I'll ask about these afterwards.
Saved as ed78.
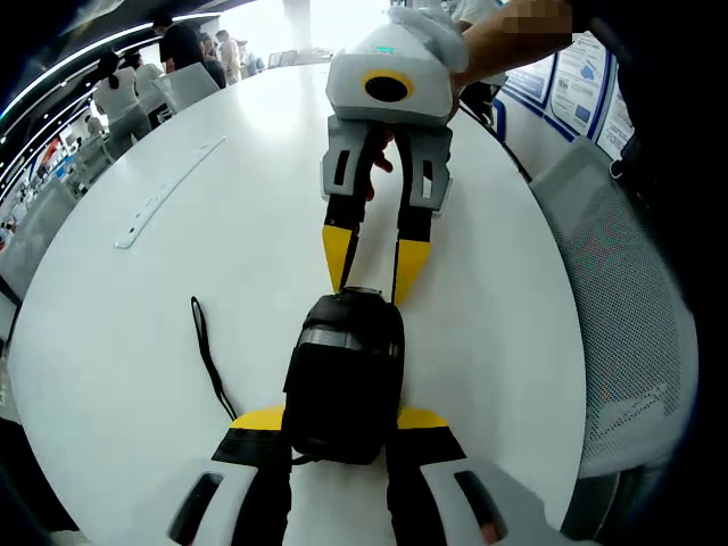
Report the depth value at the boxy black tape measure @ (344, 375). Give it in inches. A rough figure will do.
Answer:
3
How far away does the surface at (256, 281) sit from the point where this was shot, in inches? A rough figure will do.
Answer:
8
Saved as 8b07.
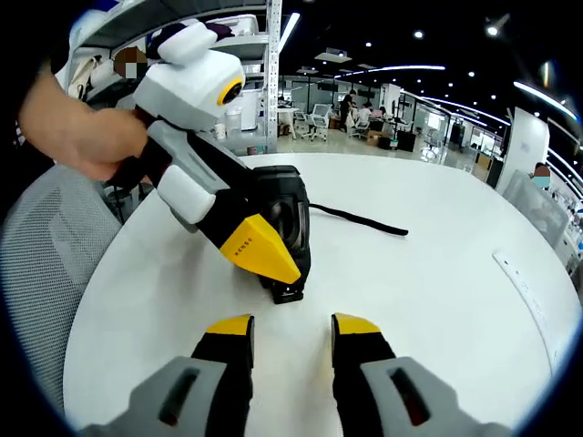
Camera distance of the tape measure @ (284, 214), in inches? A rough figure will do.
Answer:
5
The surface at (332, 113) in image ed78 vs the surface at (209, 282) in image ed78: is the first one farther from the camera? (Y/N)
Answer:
Y
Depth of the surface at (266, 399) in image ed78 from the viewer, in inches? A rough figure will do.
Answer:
6
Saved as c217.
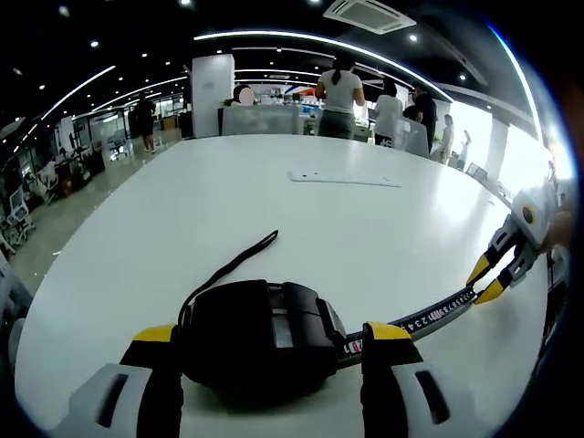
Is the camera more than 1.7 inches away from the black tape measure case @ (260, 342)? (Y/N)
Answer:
Y
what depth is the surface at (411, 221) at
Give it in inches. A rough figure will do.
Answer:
11
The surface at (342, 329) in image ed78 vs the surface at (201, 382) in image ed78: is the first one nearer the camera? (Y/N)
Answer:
Y
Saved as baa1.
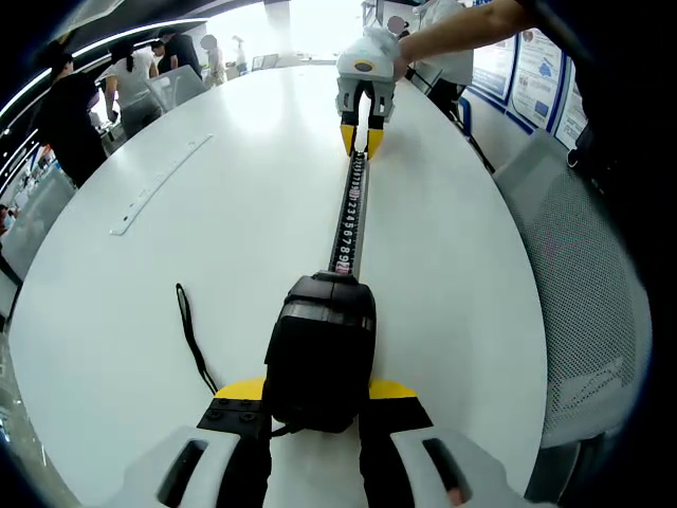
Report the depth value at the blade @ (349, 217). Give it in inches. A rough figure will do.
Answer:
9
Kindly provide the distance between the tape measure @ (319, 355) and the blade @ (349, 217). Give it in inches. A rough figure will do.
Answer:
7
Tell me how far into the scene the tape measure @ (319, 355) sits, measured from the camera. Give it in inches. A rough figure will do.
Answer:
3
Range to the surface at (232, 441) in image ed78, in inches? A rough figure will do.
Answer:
3
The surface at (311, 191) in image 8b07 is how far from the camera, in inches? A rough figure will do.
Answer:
12
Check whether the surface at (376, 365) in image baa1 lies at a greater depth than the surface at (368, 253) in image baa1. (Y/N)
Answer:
N
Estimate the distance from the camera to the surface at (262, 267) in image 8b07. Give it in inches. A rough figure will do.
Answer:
4
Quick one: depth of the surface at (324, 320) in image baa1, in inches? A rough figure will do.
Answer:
3
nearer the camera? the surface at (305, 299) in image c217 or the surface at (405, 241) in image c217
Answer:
surface at (305, 299) in image c217
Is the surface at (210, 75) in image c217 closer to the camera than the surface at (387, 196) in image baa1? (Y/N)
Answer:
N
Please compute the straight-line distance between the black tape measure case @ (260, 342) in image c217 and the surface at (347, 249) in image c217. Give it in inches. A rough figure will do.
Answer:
7
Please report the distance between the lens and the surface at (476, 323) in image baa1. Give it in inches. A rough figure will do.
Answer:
7
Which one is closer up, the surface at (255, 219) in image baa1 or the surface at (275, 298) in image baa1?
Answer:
surface at (275, 298) in image baa1
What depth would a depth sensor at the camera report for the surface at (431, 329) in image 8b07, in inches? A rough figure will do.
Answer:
5
